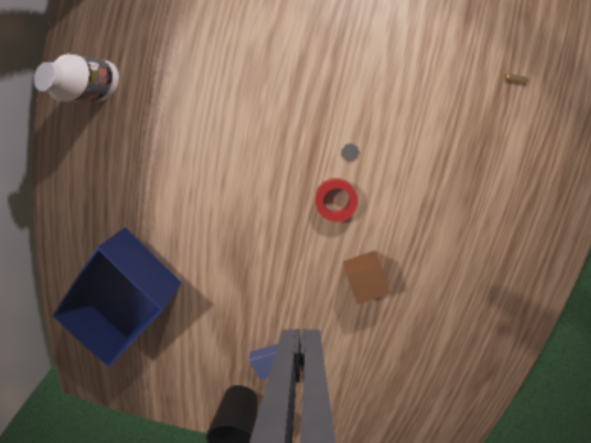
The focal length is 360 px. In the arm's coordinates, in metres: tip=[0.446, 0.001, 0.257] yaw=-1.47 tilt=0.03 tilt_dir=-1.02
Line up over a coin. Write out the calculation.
Coin: pixel (349, 151)
Spot straight below the gripper: (305, 199)
Offset right in the image ≈ 0.053 m
Offset up in the image ≈ 0.058 m
Image right, in the arm's axes = (cos(yaw), sin(yaw)) = (cos(-1.47), sin(-1.47)) = (0.101, -0.995)
Image up, in the arm's axes = (-sin(yaw), cos(yaw)) = (0.995, 0.101)
Move = offset right × image right + offset up × image up = 0.053 × (0.101, -0.995) + 0.058 × (0.995, 0.101) = (0.063, -0.047) m
Target = tip + move = (0.446, 0.001) + (0.063, -0.047) = (0.509, -0.046) m
Length of the move = √(0.063² + (-0.047)²) = 0.079 m
Lined up before the move (within 0.02 m)? 0.079 ≥ 0.02, so no
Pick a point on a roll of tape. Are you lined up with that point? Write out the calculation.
Roll of tape: pixel (335, 213)
Spot straight below the gripper: (305, 199)
Offset right in the image ≈ 0.035 m
Offset up in the image ≈ -0.016 m
Image right, in the arm's axes = (cos(yaw), sin(yaw)) = (cos(-1.47), sin(-1.47)) = (0.101, -0.995)
Image up, in the arm's axes = (-sin(yaw), cos(yaw)) = (0.995, 0.101)
Move = offset right × image right + offset up × image up = 0.035 × (0.101, -0.995) + (-0.016) × (0.995, 0.101) = (-0.012, -0.036) m
Target = tip + move = (0.446, 0.001) + (-0.012, -0.036) = (0.434, -0.035) m
Length of the move = √((-0.012)² + (-0.036)²) = 0.038 m
Lined up (within 0.02 m)? 0.038 ≥ 0.02, so no
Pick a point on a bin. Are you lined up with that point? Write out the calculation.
Bin: pixel (115, 297)
Spot straight below the gripper: (305, 199)
Offset right in the image ≈ -0.289 m
Offset up in the image ≈ -0.127 m
Image right, in the arm's axes = (cos(yaw), sin(yaw)) = (cos(-1.47), sin(-1.47)) = (0.101, -0.995)
Image up, in the arm's axes = (-sin(yaw), cos(yaw)) = (0.995, 0.101)
Move = offset right × image right + offset up × image up = -0.289 × (0.101, -0.995) + (-0.127) × (0.995, 0.101) = (-0.156, 0.275) m
Target = tip + move = (0.446, 0.001) + (-0.156, 0.275) = (0.290, 0.276) m
Length of the move = √((-0.156)² + 0.275²) = 0.316 m
Lined up (within 0.02 m)? 0.316 ≥ 0.02, so no
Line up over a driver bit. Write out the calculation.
Driver bit: pixel (515, 78)
Spot straight below the gripper: (305, 199)
Offset right in the image ≈ 0.267 m
Offset up in the image ≈ 0.164 m
Image right, in the arm's axes = (cos(yaw), sin(yaw)) = (cos(-1.47), sin(-1.47)) = (0.101, -0.995)
Image up, in the arm's axes = (-sin(yaw), cos(yaw)) = (0.995, 0.101)
Move = offset right × image right + offset up × image up = 0.267 × (0.101, -0.995) + 0.164 × (0.995, 0.101) = (0.190, -0.249) m
Target = tip + move = (0.446, 0.001) + (0.190, -0.249) = (0.636, -0.248) m
Length of the move = √(0.190² + (-0.249)²) = 0.313 m
Lined up before the move (within 0.02 m)? 0.313 ≥ 0.02, so no
